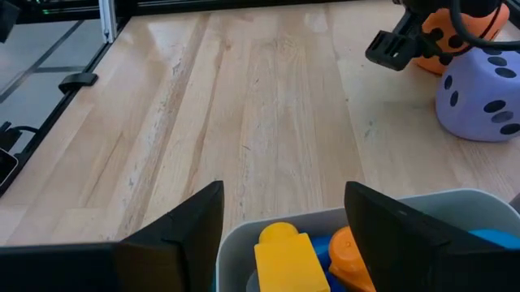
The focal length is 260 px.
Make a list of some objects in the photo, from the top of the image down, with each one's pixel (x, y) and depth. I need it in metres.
orange toy: [439, 23]; 0.302 m
purple dice: [478, 96]; 0.255 m
gray plastic bin: [465, 209]; 0.186 m
blue toy: [320, 245]; 0.180 m
yellow toy block: [287, 260]; 0.136 m
orange toy: [348, 265]; 0.138 m

